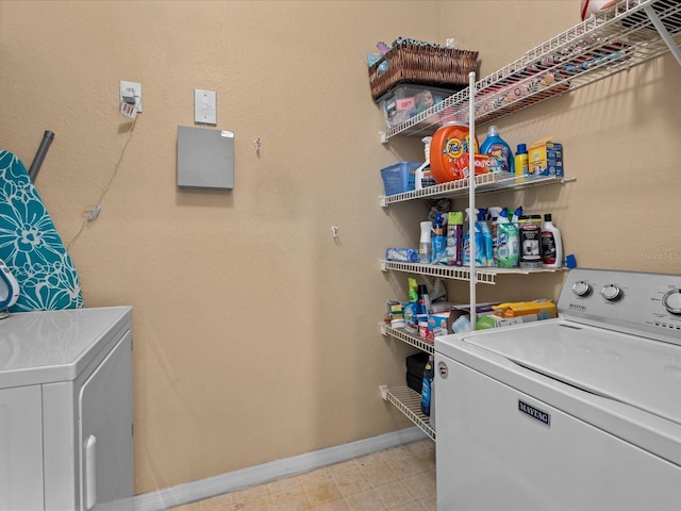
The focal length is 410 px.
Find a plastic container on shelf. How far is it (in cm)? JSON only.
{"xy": [410, 101], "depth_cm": 168.2}
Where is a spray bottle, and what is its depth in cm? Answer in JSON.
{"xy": [428, 385], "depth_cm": 160.2}
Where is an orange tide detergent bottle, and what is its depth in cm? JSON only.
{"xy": [455, 153], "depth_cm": 148.9}
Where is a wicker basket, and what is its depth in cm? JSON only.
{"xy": [422, 67], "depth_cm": 159.3}
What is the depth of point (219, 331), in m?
1.573
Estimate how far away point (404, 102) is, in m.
1.684
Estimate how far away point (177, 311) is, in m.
1.519
